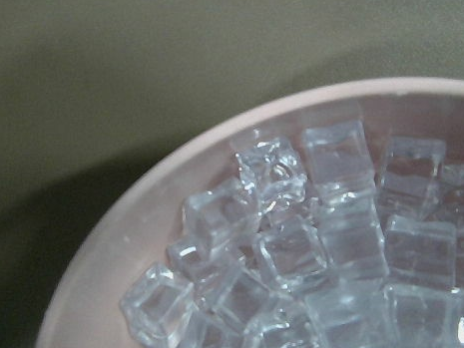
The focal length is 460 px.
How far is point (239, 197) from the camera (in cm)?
16.7
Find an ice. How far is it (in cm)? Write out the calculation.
Pixel: (420, 247)
Edges: (385, 247), (455, 257)
Size in the image = sqrt((455 - 385)**2 + (257 - 247)**2) = 71 px
Actual size ~ 2.5 cm
Depth = focal length * actual size / size in the image = 460 * 2.5 / 71 = 16.2 cm
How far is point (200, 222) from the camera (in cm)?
17.2
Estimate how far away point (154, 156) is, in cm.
21.3
